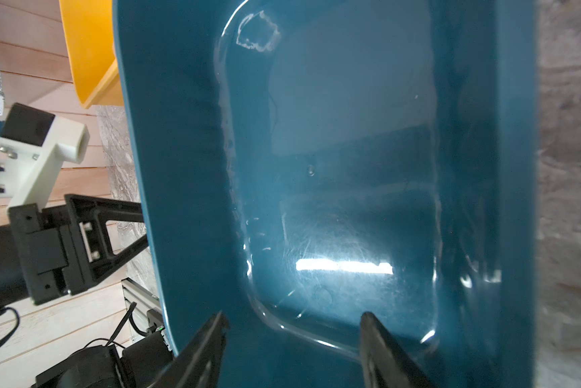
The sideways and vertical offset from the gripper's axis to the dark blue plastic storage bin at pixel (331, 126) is 2.1 centimeters to the right and 6.4 centimeters up.
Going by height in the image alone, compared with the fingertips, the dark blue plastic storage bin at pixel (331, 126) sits higher.
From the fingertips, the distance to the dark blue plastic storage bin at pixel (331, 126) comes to 10.1 centimeters.
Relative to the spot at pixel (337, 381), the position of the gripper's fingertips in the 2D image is higher.
